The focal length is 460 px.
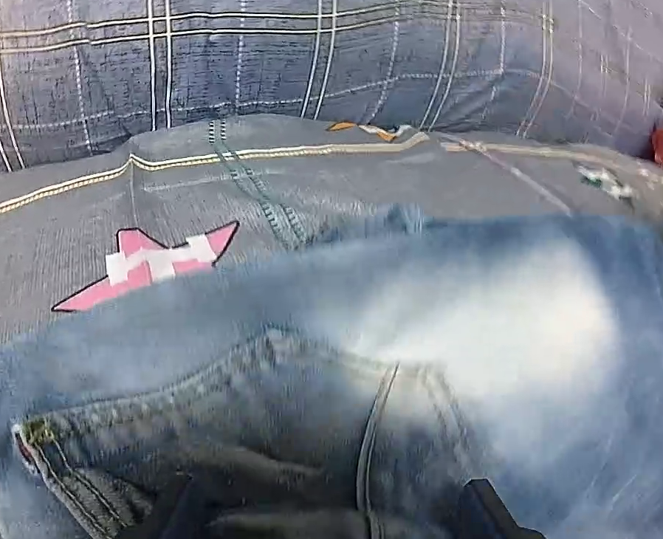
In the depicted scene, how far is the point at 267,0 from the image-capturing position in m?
0.36

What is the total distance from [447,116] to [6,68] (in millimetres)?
447

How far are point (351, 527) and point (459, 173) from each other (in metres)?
0.30

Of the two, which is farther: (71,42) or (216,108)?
(216,108)

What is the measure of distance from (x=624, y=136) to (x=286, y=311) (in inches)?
29.09

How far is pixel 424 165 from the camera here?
0.35m

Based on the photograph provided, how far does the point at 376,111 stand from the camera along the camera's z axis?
0.46m

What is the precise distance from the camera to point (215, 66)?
1.195 ft

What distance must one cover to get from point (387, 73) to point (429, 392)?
0.38m

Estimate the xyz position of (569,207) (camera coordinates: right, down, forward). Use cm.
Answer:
(19.9, -6.1, 34.6)

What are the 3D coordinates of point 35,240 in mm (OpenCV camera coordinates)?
(-178, -27, 235)

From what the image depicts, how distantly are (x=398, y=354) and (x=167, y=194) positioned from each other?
0.19 metres

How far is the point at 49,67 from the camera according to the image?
29.7cm

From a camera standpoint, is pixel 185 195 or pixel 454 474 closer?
pixel 454 474

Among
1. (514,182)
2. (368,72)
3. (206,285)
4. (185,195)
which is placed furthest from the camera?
(368,72)

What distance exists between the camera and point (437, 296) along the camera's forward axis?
17.2 cm

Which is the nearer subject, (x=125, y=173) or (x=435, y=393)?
(x=435, y=393)

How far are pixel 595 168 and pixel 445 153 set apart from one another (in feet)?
0.72

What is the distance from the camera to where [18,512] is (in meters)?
0.09

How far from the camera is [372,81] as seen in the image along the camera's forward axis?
0.44m

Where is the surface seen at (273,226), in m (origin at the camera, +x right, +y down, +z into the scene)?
(-0.032, -0.025, 0.255)

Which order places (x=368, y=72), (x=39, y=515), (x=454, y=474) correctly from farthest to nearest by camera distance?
1. (x=368, y=72)
2. (x=454, y=474)
3. (x=39, y=515)

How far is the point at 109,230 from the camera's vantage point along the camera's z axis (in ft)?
0.79
